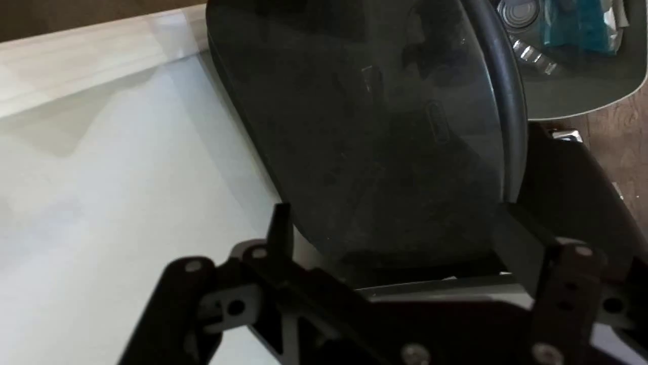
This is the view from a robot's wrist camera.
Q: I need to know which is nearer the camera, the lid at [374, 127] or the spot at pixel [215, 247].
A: lid at [374, 127]
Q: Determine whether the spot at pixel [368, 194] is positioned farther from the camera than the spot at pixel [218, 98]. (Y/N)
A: N
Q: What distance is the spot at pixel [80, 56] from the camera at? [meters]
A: 0.409
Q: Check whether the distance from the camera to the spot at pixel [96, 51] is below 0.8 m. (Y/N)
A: Y
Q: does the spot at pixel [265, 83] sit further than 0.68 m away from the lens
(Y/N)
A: N
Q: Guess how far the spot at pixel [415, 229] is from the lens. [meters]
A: 0.433
